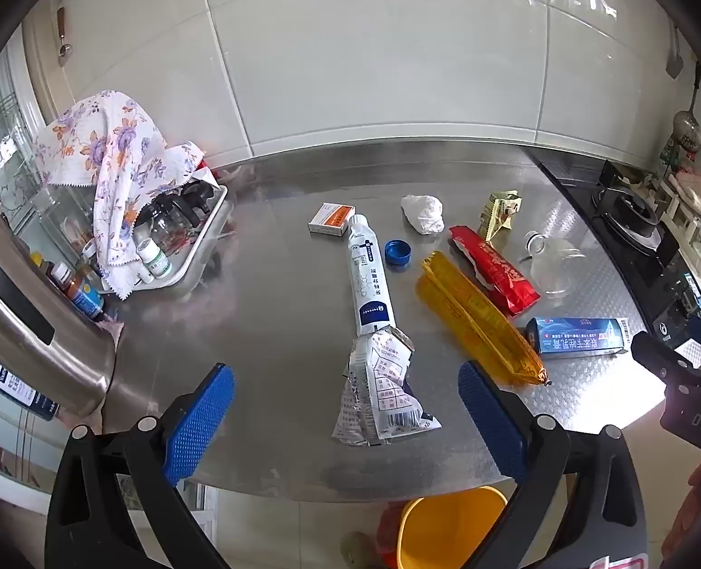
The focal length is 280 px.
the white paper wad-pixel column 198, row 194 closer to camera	the white paper wad
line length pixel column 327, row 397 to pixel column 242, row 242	27.2 centimetres
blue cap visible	Y
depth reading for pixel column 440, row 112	41.9 centimetres
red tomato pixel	not visible
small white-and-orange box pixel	column 331, row 219
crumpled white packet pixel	column 382, row 390
